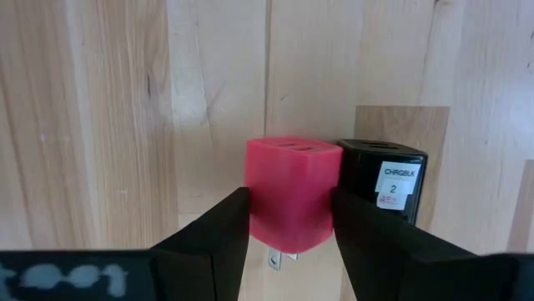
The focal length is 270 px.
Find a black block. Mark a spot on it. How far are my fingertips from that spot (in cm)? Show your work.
Where the fingertips would meet: pixel (293, 200), depth ~ 11.0 cm
Black block: pixel (392, 181), depth ~ 9.4 cm
Ahead = object depth - fingertip depth = 9.4 - 11.0 = -1.6 cm
Right of the fingertips ~ 3.3 cm
Down from the fingertips ~ -0.9 cm
Straight-line distance = sqrt(ahead**2 + right**2 + down**2) = sqrt((-1.6)**2 + 3.3**2 + (-0.9)**2) = 3.8 cm
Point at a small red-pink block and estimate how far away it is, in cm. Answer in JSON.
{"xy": [291, 192], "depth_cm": 9.5}
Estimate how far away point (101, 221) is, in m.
0.132
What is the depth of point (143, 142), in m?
0.124
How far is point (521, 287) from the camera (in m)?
0.035
